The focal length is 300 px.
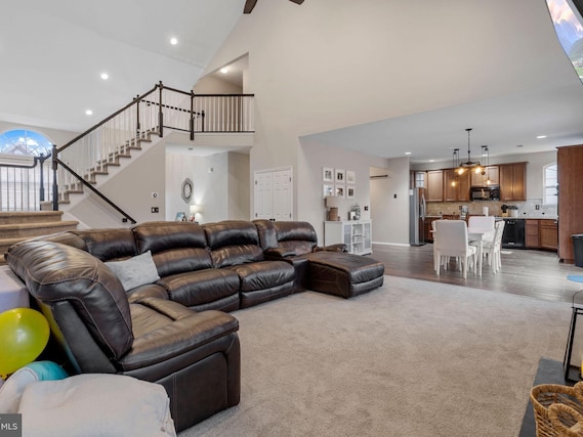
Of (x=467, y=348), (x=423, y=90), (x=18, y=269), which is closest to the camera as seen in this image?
(x=18, y=269)

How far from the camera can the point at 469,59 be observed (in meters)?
4.41

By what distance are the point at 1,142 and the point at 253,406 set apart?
1004 cm

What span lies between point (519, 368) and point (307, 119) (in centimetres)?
531

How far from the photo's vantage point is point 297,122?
650cm

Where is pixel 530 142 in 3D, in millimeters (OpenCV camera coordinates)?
(5586, -1779, 7342)

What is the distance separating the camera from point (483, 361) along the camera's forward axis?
235 cm

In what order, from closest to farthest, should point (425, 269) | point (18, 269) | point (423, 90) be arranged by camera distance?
point (18, 269), point (423, 90), point (425, 269)

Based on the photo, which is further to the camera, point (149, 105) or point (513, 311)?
point (149, 105)

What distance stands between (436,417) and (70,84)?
936 cm

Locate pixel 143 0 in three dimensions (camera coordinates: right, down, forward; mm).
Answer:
(-3106, -4578, 6201)

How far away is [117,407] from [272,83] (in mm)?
7132

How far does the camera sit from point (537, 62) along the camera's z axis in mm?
3938

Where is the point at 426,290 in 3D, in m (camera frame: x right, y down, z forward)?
(1.90, 1.01, 4.35)

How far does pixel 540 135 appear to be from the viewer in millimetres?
6611

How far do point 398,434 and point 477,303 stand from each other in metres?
2.77

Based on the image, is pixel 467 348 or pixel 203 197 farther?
pixel 203 197

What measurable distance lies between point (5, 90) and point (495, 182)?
513 inches

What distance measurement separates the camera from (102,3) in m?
5.87

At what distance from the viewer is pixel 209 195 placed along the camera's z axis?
9216mm

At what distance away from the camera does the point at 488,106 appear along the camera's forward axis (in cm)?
465

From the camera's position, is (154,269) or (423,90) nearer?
(154,269)

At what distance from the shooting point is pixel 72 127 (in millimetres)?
8650
